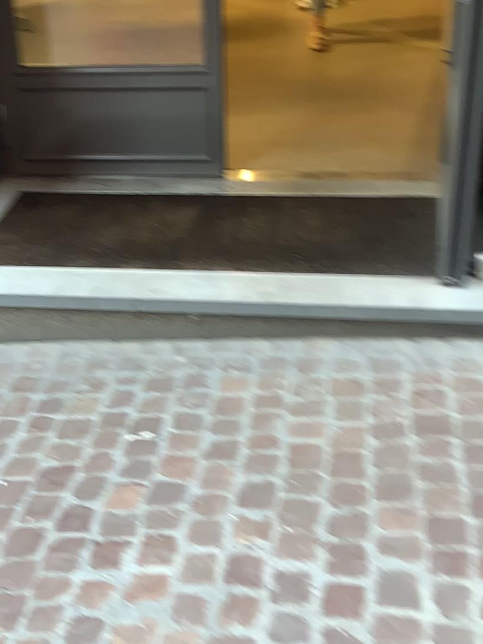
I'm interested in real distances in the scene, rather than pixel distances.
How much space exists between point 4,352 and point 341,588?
1.46 metres

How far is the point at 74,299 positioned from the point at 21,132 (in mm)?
1181

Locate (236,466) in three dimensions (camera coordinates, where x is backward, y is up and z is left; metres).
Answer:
(-2.45, -0.37, 0.01)

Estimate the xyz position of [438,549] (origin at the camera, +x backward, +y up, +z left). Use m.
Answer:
(-2.15, -0.50, -0.44)

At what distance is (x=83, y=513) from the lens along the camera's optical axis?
233 cm

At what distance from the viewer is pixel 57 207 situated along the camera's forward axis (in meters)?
3.57

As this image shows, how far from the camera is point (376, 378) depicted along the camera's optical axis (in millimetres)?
2748

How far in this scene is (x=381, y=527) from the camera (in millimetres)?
2218

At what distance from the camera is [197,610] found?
6.67ft

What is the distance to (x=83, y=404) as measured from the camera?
9.03 ft

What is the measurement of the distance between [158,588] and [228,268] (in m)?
1.22

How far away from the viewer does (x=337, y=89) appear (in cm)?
480

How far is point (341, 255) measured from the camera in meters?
3.13

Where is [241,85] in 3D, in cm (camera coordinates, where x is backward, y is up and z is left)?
(-490, 127, 0)

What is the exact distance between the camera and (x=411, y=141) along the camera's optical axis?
412cm

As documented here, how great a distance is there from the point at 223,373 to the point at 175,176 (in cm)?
125
